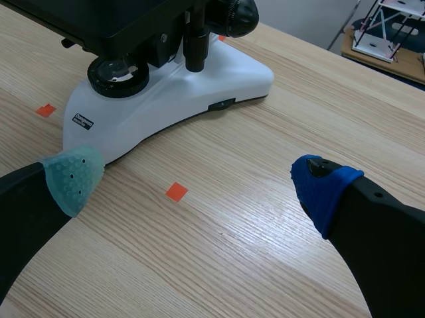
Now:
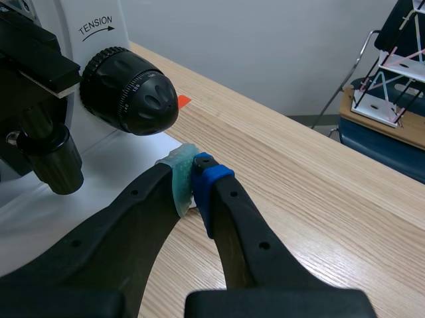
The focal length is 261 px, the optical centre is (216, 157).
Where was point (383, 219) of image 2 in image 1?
[380, 107]
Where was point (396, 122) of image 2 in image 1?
[391, 58]
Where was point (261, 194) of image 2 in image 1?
[295, 92]
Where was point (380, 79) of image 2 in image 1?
[379, 18]
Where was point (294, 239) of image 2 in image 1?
[321, 118]
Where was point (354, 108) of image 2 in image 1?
[354, 47]
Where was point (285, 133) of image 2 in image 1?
[307, 53]
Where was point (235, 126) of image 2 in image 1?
[269, 49]
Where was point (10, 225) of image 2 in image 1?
[161, 95]
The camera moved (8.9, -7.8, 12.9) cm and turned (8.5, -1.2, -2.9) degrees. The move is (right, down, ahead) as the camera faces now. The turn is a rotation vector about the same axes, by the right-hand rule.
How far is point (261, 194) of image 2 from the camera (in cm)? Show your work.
In image 1: (295, 92)
Lens distortion: small
Corrected for the turn = (295, 92) rotated by (-8.5, 1.2, 2.9) degrees = (301, 136)
Parallax in y = 136 - 194 = -58 px
Pixels from centre = 136 - 157 = -21 px
Depth = (focal length · move down - pixels from centre · move ahead) / parallax = (261 · (-7.8) - (-21) · 12.9) / (-58) = (-2035.8 - (-270.9)) / (-58) = -1764.9 / (-58) = 30.4 cm
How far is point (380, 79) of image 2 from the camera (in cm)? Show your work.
In image 1: (379, 18)
Lens distortion: small
Corrected for the turn = (379, 18) rotated by (-8.5, 1.2, 2.9) degrees = (382, 71)
Parallax in y = 71 - 79 = -8 px, too small to triangulate
Estimated depth ≈ 95.1 cm
